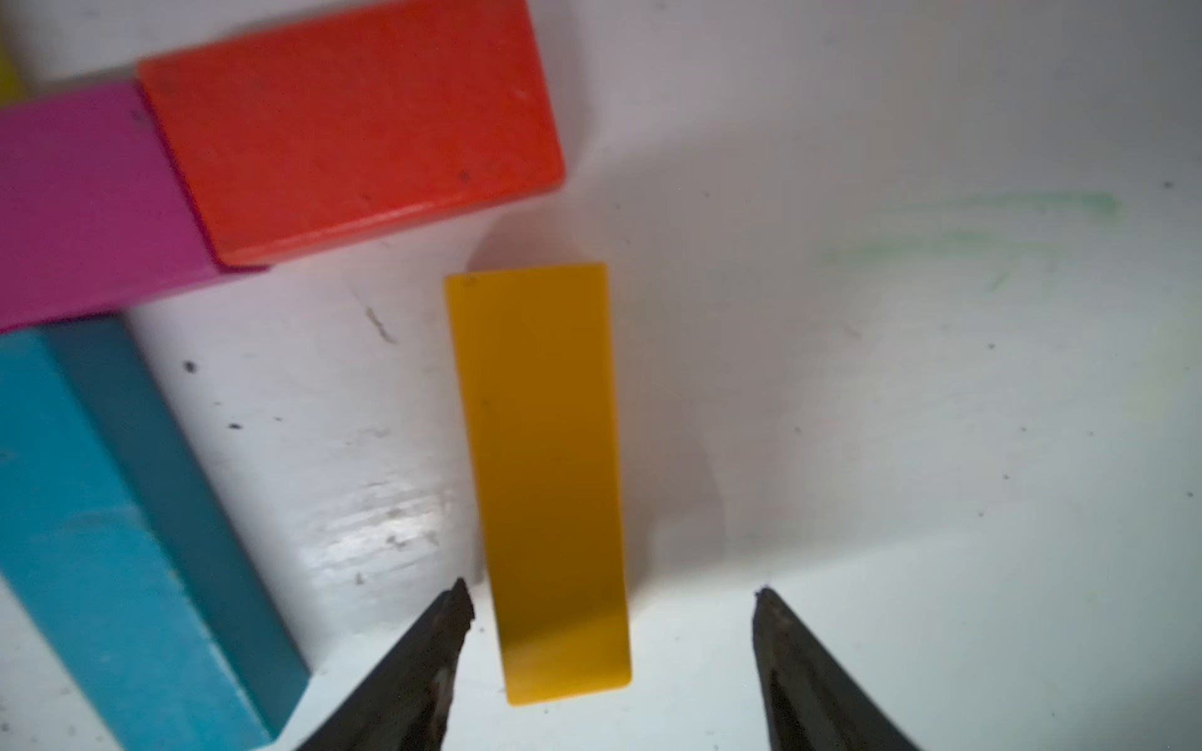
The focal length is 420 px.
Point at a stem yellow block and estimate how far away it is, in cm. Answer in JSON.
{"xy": [519, 449], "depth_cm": 7.7}
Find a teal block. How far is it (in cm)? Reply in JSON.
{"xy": [127, 569], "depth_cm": 7.9}
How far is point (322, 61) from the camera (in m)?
0.06
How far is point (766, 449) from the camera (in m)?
0.10
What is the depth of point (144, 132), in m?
0.06
